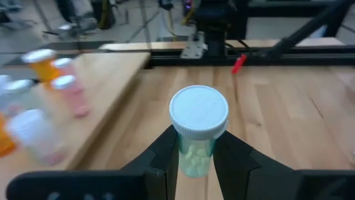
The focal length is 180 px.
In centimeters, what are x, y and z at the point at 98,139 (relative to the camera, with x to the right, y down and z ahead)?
(-13.5, 6.4, 29.9)

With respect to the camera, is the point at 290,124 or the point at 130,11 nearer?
the point at 290,124

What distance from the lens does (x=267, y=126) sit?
288 millimetres

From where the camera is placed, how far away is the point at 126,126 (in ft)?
1.04

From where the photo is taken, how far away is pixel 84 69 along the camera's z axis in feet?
1.35

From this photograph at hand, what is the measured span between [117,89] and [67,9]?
4.15m

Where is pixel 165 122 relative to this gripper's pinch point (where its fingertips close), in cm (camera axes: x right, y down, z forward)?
(-3.5, 1.8, 20.8)

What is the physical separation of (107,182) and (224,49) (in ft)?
1.52

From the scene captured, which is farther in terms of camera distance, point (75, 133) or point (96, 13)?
point (96, 13)

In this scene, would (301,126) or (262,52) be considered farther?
(262,52)

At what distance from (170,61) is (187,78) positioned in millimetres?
85

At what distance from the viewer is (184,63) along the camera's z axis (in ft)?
1.55

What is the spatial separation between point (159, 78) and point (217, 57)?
0.16 m

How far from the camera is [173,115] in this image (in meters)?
0.08

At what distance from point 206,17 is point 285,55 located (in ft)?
0.70

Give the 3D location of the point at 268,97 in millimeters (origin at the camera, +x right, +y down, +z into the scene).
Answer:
(172, -7, 345)

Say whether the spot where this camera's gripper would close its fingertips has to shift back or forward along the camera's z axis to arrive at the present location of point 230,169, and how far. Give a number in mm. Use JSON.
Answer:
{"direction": "back", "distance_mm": 35}

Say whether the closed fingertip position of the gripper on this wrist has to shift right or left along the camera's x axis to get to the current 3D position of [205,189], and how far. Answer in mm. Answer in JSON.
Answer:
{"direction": "right", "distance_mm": 22}

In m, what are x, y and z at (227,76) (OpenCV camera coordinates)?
(0.113, -0.058, 0.419)

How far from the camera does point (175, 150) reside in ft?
0.25

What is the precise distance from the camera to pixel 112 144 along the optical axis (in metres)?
0.29

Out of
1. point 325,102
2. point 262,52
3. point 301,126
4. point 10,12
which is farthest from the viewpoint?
point 10,12

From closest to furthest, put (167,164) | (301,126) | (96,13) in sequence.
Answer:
(167,164) → (301,126) → (96,13)

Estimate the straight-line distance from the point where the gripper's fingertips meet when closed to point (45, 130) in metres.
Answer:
0.18

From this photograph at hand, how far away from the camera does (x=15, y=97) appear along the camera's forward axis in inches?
10.02

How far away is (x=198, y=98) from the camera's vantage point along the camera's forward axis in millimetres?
86
